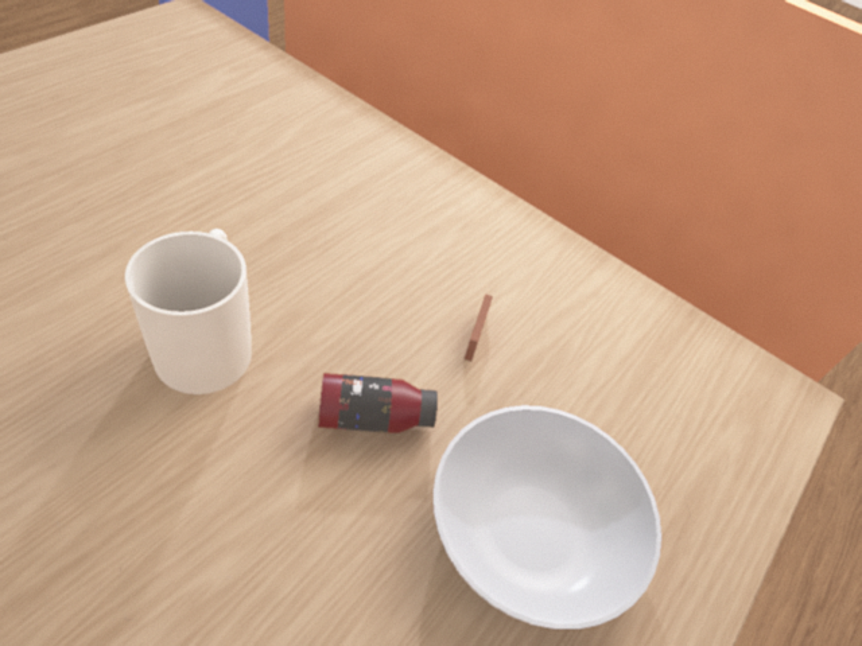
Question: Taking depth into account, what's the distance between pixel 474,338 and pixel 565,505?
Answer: about 6.1 inches

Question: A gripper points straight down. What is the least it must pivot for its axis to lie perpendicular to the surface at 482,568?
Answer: about 34 degrees

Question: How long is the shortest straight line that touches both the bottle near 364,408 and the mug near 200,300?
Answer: about 2.6 inches

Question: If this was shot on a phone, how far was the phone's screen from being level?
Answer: about 40 degrees

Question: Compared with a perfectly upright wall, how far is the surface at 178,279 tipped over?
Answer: about 1 degree

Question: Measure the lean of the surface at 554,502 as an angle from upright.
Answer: about 90 degrees

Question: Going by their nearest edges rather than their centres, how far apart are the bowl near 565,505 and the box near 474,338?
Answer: about 3.0 inches

